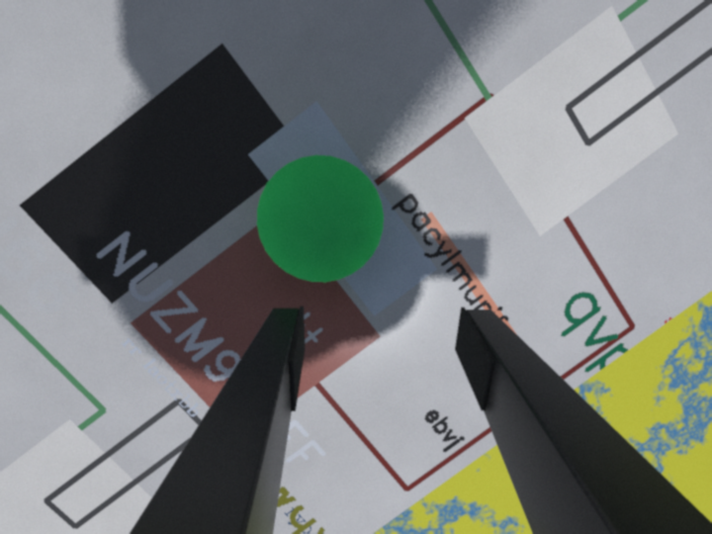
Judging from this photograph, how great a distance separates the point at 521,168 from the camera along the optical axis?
0.492 feet

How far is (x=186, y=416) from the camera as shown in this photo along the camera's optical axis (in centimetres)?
15.6

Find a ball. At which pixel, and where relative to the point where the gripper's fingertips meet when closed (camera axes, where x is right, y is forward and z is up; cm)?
[319, 219], offset (-1.6, 0.8, 2.8)

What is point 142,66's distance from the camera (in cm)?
13.3

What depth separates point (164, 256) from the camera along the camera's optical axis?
5.69 inches

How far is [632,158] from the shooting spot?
15.3 centimetres

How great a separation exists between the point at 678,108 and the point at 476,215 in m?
0.09

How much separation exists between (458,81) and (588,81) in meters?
0.05

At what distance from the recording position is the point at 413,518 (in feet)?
0.57

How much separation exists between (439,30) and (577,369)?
143mm

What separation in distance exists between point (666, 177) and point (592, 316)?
6.1cm

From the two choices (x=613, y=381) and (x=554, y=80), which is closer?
(x=554, y=80)

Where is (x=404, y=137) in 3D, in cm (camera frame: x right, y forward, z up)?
(1.8, 14.4, 4.7)

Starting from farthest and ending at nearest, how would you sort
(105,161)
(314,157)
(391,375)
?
(391,375), (105,161), (314,157)

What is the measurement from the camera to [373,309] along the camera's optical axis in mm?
155

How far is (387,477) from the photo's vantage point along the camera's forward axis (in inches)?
6.65

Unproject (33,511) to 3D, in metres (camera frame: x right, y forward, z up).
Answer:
(-0.128, 0.158, -0.097)

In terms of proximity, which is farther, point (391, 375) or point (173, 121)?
point (391, 375)
